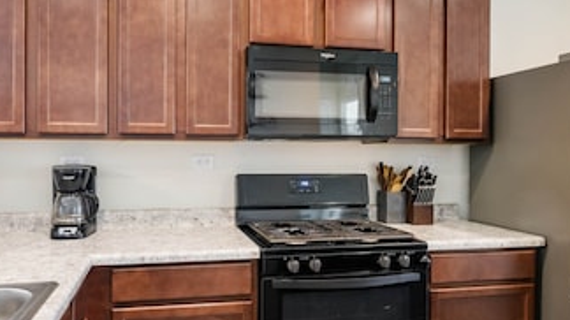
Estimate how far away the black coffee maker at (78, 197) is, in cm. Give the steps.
Endpoints: (75, 163), (74, 238)
True span ≈ 34.6 cm
Apparent span = √((75 - 74)² + (238 - 163)²) = 75 px
Focal length ≈ 490 px
Distance from the camera = focal length · true span / apparent span = 490 · 34.6 / 75 = 226.1 cm
